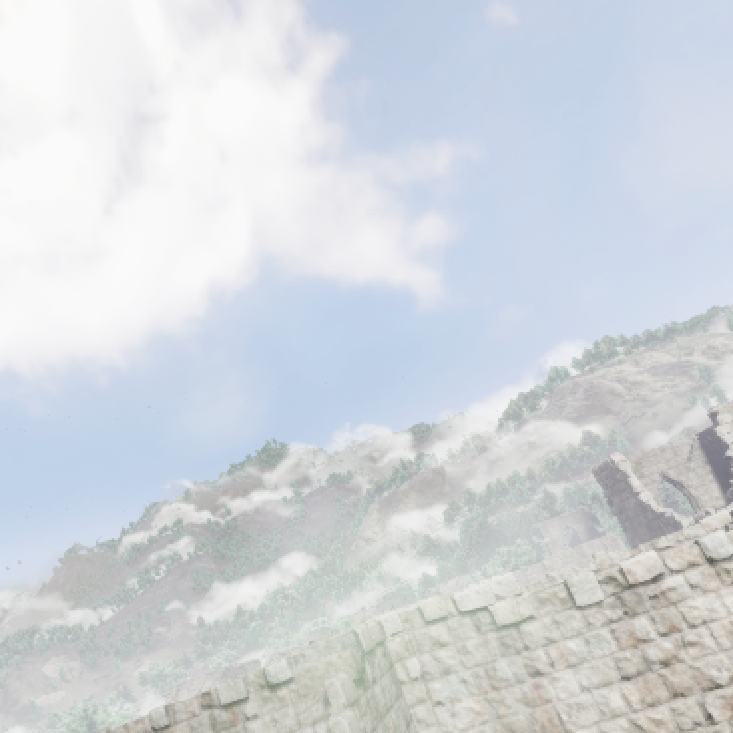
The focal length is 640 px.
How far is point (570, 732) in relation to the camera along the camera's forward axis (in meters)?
9.60

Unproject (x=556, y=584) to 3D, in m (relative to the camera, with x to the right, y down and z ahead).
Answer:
(2.96, 3.61, 10.45)

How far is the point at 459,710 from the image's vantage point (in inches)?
390

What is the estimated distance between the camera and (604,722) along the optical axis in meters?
9.61

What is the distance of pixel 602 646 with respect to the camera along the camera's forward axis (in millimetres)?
10037

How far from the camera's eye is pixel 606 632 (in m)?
10.1

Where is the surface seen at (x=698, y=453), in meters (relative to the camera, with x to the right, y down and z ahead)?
(15.69, 4.72, 33.90)

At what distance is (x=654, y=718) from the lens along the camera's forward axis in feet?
31.3

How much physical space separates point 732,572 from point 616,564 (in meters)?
1.54

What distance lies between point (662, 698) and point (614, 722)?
0.77m

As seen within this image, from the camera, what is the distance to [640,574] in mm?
10273

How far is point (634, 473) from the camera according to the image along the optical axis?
3267cm

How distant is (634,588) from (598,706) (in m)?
1.88

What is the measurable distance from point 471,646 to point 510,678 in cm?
74

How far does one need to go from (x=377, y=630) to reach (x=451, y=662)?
4.92 ft

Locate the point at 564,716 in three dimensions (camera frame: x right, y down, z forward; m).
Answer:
(2.98, 5.45, 9.70)

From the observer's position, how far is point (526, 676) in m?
9.99

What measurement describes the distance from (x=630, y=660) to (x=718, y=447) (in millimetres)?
26406
